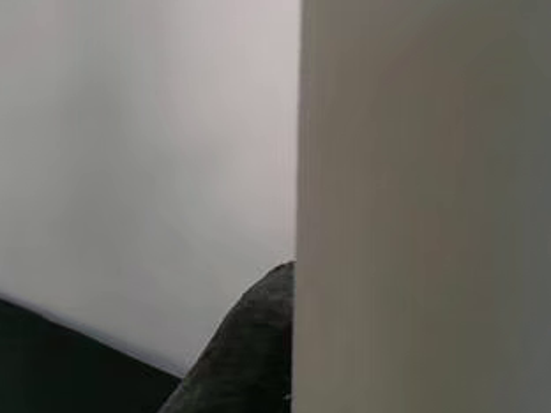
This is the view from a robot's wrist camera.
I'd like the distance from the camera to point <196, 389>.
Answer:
Estimated at 75 millimeters.
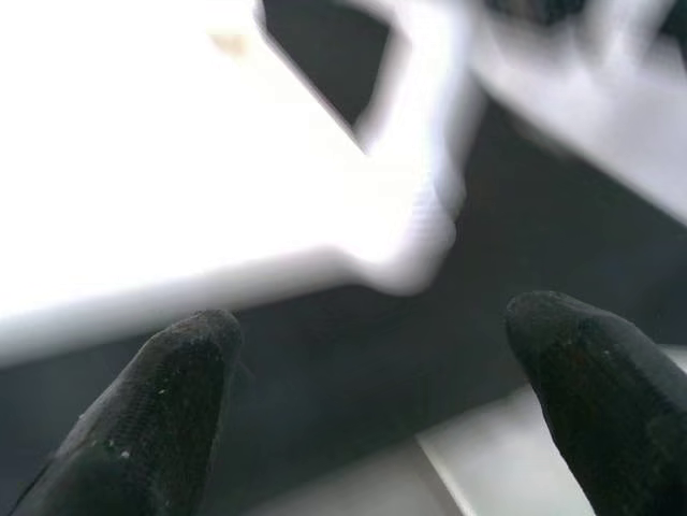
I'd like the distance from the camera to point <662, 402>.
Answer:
Estimated at 60 millimeters.
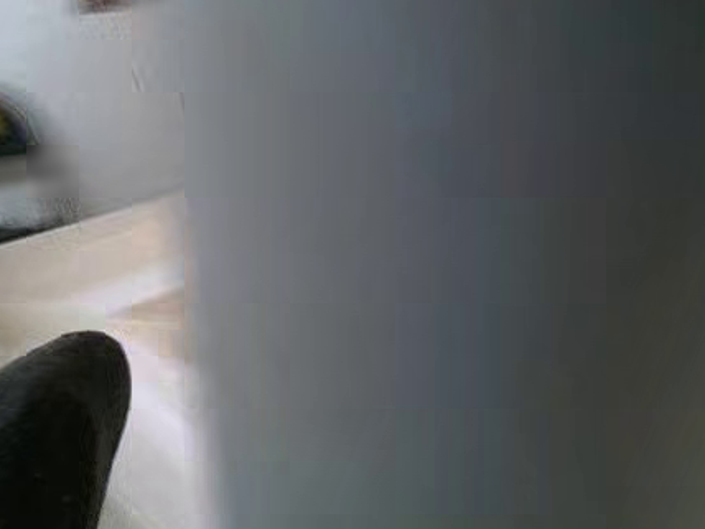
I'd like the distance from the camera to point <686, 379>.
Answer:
Estimated at 87 millimeters.
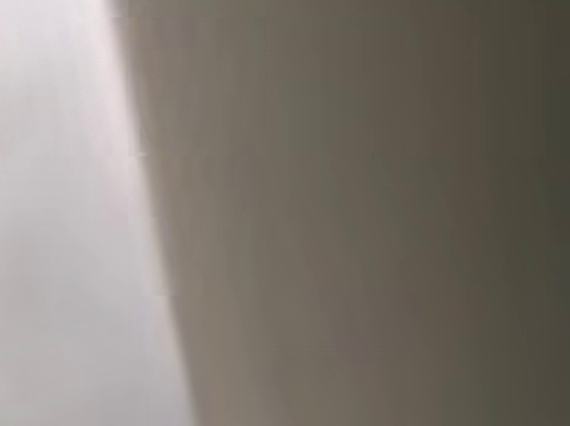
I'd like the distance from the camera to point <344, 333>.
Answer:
Estimated at 70 millimeters.
